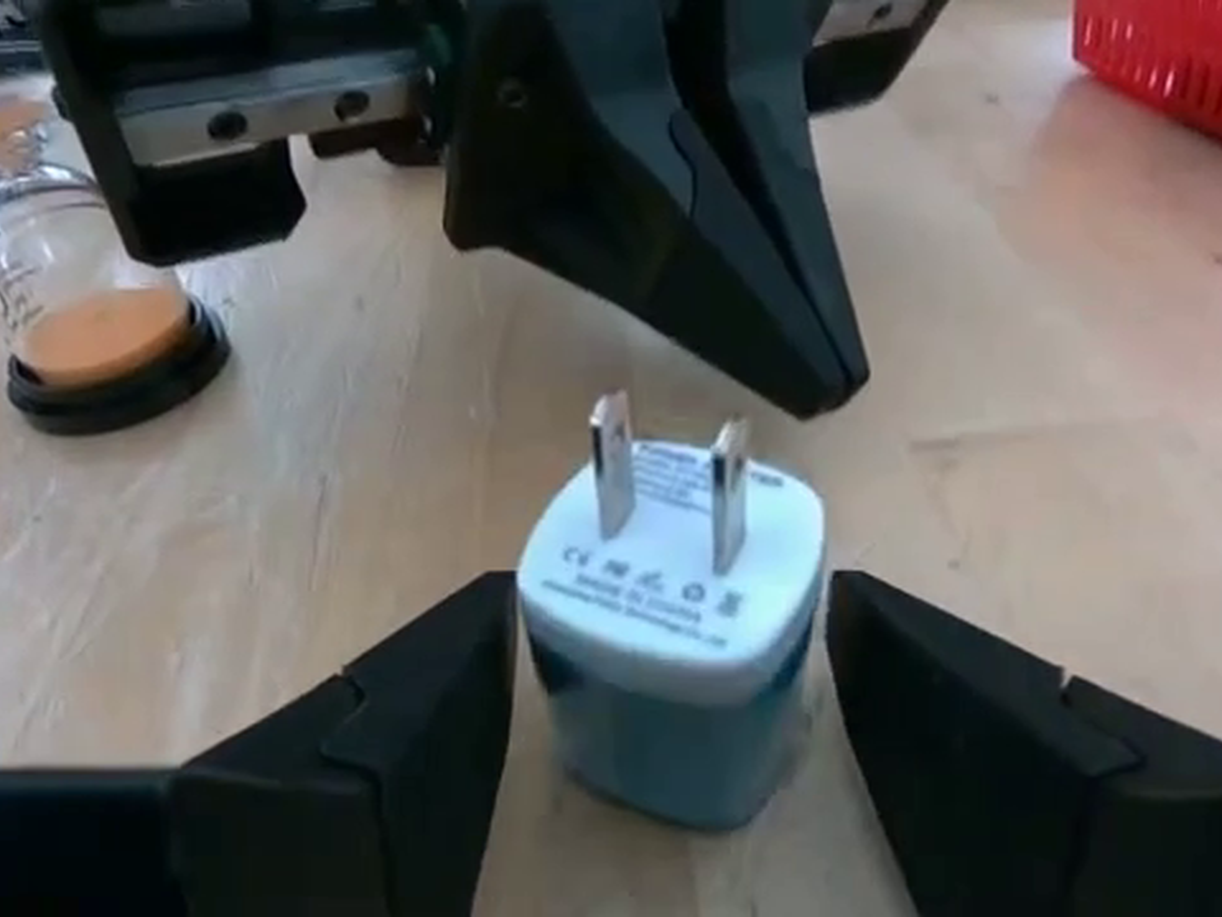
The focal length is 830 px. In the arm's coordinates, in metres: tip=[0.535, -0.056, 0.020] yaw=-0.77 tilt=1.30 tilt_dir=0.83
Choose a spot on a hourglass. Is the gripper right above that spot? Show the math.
Hourglass: at (80, 304)
Spot straight below the gripper: (673, 604)
Gap right in the image ≈ -0.118 m
Gap up in the image ≈ 0.081 m
Image right, in the arm's axes = (cos(yaw), sin(yaw)) = (cos(-0.77), sin(-0.77)) = (0.718, -0.696)
Image up, in the arm's axes = (-sin(yaw), cos(yaw)) = (0.696, 0.718)
Move = gap right × image right + gap up × image up = -0.118 × (0.718, -0.696) + 0.081 × (0.696, 0.718) = (-0.028, 0.140) m
New position = tip + move = (0.535, -0.056) + (-0.028, 0.140) = (0.507, 0.084) m
Length of the move = √((-0.028)² + 0.140²) = 0.143 m
Lined up (within 0.02 m)? 0.143 ≥ 0.02, so no
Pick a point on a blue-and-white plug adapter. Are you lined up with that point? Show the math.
Blue-and-white plug adapter: at (668, 625)
Spot straight below the gripper: (673, 604)
Gap right in the image ≈ -0.001 m
Gap up in the image ≈ -0.023 m
Image right, in the arm's axes = (cos(yaw), sin(yaw)) = (cos(-0.77), sin(-0.77)) = (0.718, -0.696)
Image up, in the arm's axes = (-sin(yaw), cos(yaw)) = (0.696, 0.718)
Move = gap right × image right + gap up × image up = -0.001 × (0.718, -0.696) + (-0.023) × (0.696, 0.718) = (-0.017, -0.016) m
New position = tip + move = (0.535, -0.056) + (-0.017, -0.016) = (0.518, -0.072) m
Length of the move = √((-0.017)² + (-0.016)²) = 0.023 m
Lined up (within 0.02 m)? 0.023 ≥ 0.02, so no
